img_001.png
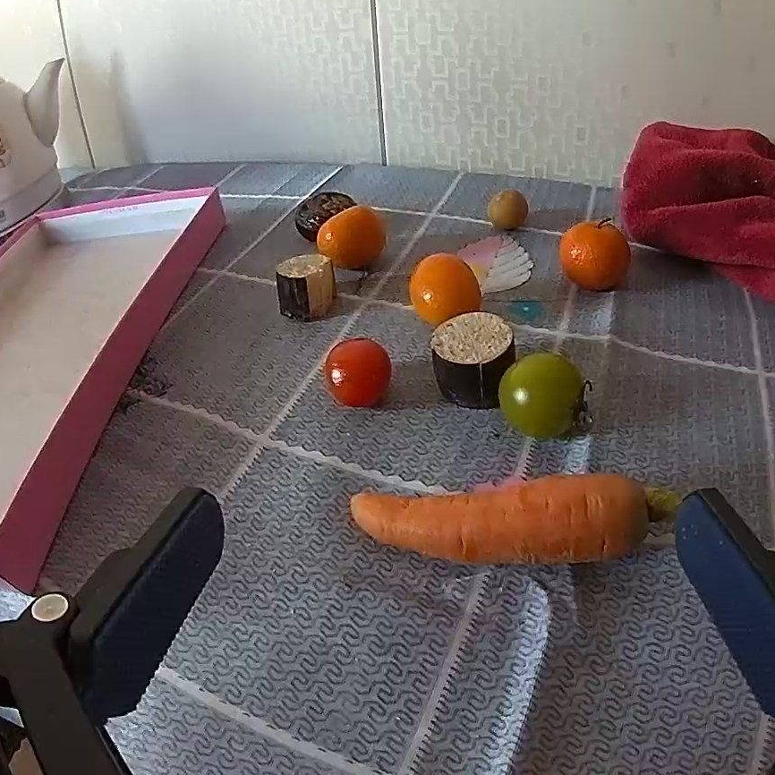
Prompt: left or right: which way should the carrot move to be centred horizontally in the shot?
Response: left

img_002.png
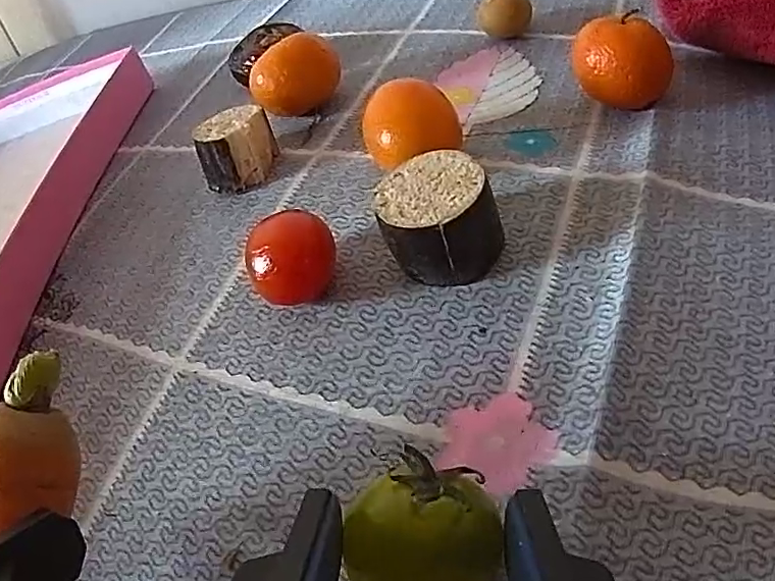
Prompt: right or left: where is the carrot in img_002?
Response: left

